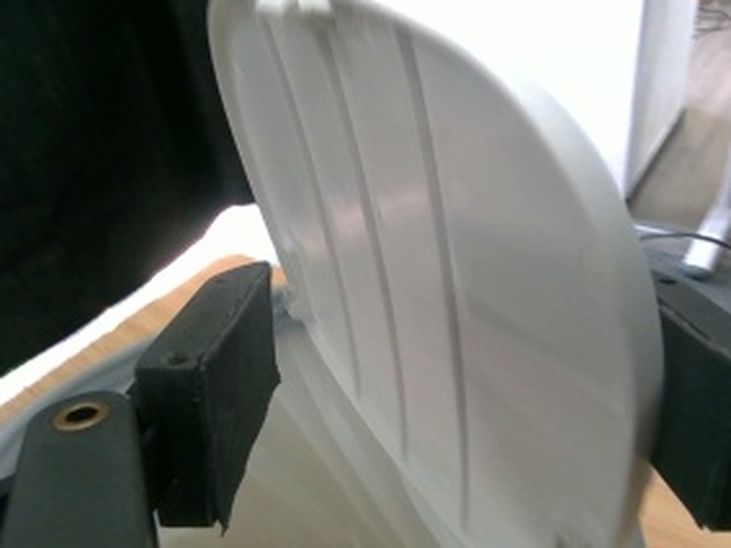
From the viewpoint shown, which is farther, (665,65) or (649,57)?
(665,65)

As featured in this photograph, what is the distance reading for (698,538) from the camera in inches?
14.12

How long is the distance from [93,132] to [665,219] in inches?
62.20

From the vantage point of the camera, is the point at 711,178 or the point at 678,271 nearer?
the point at 678,271

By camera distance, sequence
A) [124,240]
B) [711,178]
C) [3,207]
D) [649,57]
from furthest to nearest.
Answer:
1. [711,178]
2. [649,57]
3. [124,240]
4. [3,207]

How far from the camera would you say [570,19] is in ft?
4.830

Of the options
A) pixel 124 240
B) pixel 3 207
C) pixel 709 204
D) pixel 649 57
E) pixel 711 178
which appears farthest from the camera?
pixel 711 178

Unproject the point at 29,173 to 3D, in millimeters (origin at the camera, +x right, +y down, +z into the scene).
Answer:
(-723, -217, 1223)

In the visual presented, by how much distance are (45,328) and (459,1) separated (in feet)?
4.629

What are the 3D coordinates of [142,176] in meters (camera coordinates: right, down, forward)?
(-0.565, -0.249, 1.439)

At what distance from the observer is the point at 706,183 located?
5.780ft

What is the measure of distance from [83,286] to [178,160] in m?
0.406

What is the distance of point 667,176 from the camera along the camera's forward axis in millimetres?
1838

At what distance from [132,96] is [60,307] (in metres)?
0.536

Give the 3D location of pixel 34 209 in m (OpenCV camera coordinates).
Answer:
(-0.727, -0.142, 1.251)

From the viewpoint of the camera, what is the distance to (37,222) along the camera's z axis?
4.148ft

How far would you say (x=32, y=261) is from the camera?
1.279 meters

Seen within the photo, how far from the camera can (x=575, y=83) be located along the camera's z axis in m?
1.562

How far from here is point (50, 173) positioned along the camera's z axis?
125.4cm

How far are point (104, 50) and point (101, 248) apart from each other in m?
0.464

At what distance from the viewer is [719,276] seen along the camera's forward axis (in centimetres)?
141.9

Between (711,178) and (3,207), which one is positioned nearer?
(3,207)

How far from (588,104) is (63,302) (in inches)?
58.56
